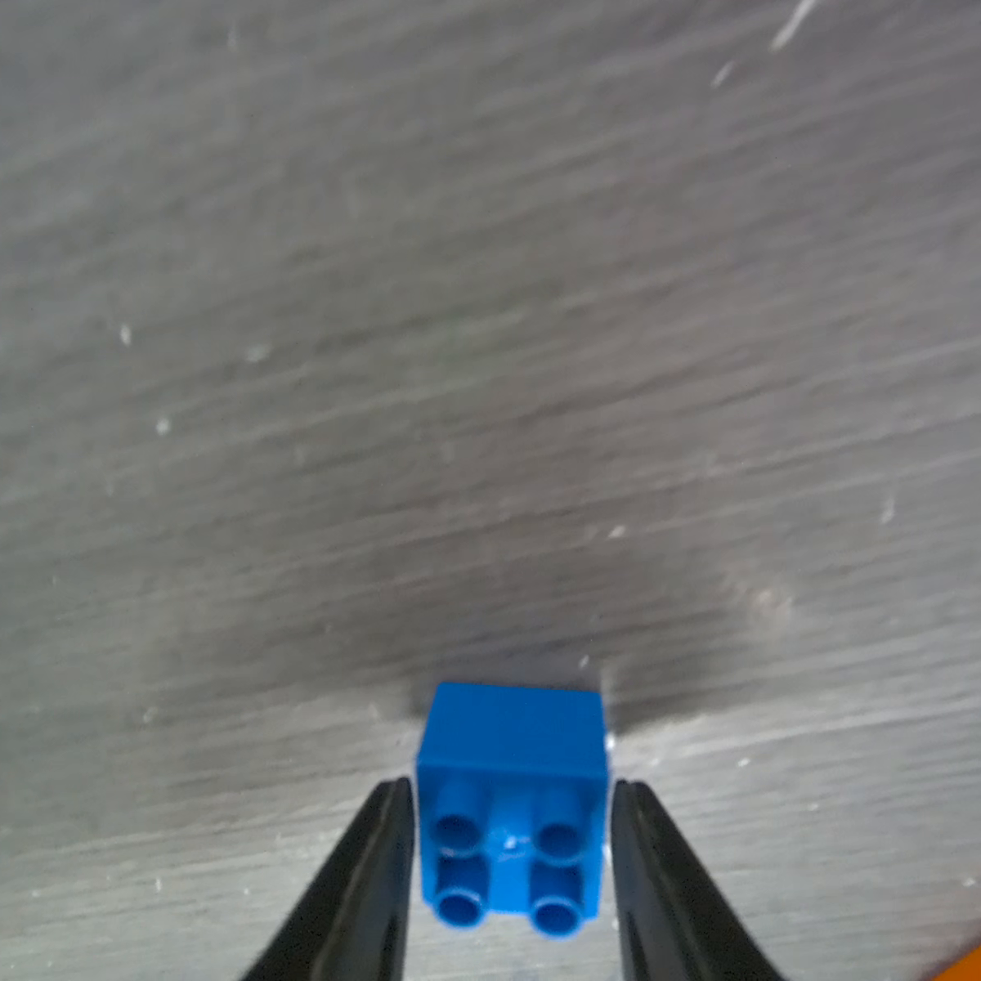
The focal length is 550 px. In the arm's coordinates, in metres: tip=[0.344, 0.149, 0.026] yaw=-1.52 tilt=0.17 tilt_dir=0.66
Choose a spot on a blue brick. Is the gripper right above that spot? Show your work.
Blue brick: at (510, 764)
Spot straight below the gripper: (533, 806)
Offset right in the image ≈ -0.003 m
Offset up in the image ≈ 0.012 m
Image right, in the arm's axes = (cos(yaw), sin(yaw)) = (cos(-1.52), sin(-1.52)) = (0.051, -0.999)
Image up, in the arm's axes = (-sin(yaw), cos(yaw)) = (0.999, 0.051)
Move = offset right × image right + offset up × image up = -0.003 × (0.051, -0.999) + 0.012 × (0.999, 0.051) = (0.012, 0.004) m
Goal = tip + move = (0.344, 0.149) + (0.012, 0.004) = (0.356, 0.153) m
Length of the move = √(0.012² + 0.004²) = 0.013 m
Lined up (within 0.02 m)? 0.013 < 0.02, so yes
